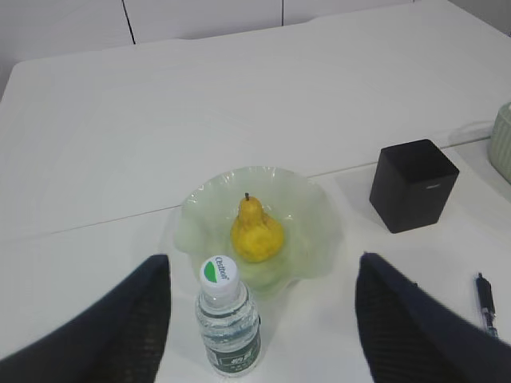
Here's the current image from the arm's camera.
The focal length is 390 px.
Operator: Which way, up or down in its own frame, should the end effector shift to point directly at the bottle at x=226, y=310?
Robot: down
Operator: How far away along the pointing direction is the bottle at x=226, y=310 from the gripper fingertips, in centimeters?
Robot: around 17.4 cm
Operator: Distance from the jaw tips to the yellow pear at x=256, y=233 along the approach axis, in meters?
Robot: around 0.340 m
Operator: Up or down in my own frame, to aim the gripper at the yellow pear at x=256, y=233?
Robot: down
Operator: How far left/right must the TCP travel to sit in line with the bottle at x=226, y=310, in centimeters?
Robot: left 2.9 cm
